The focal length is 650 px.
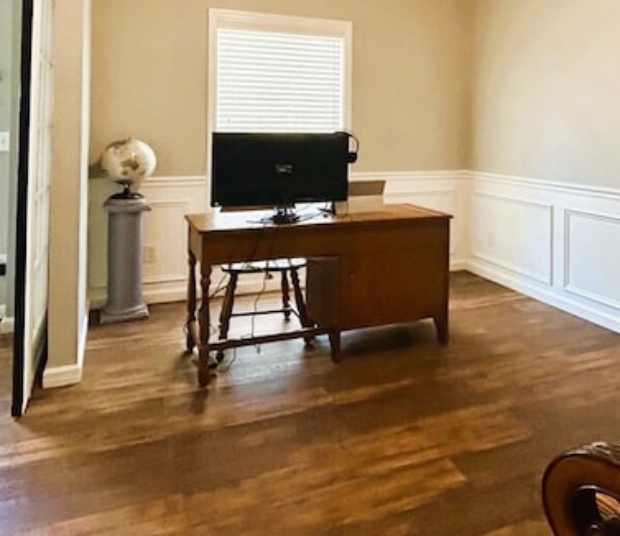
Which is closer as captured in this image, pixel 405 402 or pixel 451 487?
pixel 451 487

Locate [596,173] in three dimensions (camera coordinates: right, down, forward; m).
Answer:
(1.89, -0.62, 4.15)

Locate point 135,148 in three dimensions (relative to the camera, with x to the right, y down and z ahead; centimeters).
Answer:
(-112, -77, 443)

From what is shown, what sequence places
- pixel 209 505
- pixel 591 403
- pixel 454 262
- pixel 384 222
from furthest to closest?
pixel 454 262, pixel 384 222, pixel 591 403, pixel 209 505

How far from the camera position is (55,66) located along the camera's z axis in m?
3.19

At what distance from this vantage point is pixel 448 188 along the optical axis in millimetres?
5657

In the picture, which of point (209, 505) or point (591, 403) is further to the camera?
point (591, 403)

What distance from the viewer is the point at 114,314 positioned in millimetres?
4417

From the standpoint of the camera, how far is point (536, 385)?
3125 millimetres

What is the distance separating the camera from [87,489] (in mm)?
2310

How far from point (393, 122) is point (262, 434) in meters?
3.44

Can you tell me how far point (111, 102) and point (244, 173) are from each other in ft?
5.73

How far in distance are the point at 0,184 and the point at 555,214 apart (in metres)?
3.75

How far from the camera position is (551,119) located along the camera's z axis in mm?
4568

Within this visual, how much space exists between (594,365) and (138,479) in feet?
7.86

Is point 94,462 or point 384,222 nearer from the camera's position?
point 94,462

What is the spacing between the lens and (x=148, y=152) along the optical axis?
4.50m

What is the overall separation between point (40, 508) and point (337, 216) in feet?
6.82

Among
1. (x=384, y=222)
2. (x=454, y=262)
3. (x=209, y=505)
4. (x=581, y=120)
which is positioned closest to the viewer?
(x=209, y=505)

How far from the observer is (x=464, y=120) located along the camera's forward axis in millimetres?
5618

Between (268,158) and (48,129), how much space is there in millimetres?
1072

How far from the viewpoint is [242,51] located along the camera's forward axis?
5003 millimetres

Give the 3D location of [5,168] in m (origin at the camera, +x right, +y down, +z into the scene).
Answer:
(-1.93, -0.63, 4.43)
